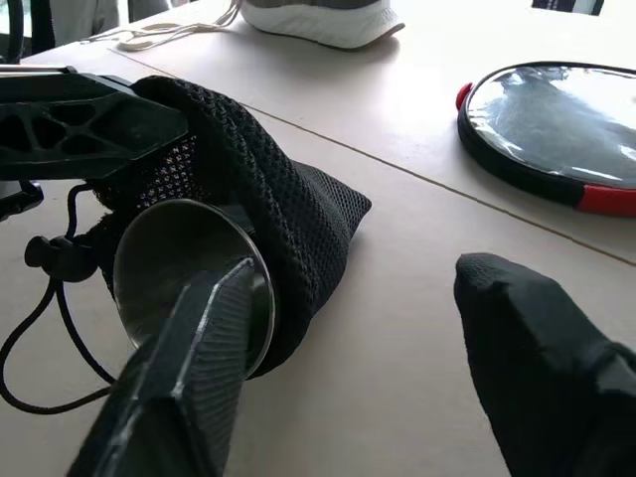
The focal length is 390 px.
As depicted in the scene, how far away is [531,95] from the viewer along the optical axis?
0.32 meters

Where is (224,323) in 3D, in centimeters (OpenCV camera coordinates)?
(-1.6, 1.6, 7.3)

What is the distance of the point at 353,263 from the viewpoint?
219 millimetres

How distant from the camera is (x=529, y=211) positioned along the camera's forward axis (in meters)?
0.24

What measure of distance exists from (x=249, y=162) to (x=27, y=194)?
0.08 meters

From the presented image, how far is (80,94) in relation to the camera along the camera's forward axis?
0.373 feet

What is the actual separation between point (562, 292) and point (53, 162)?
127 millimetres

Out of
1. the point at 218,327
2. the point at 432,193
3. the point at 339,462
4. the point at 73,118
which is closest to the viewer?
the point at 218,327

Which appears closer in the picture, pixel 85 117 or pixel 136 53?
pixel 85 117

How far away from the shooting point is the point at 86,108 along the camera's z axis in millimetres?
114

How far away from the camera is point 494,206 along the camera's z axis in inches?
9.65

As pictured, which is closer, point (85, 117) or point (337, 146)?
point (85, 117)

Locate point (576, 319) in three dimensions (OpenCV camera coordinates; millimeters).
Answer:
(42, 13, 62)

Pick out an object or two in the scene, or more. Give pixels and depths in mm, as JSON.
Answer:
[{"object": "black drawstring pouch", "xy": [263, 190], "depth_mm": 118}]

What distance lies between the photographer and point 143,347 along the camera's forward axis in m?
0.06

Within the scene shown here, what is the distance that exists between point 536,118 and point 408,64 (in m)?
0.16

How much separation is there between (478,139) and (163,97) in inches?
9.07

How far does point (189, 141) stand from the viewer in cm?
12.7
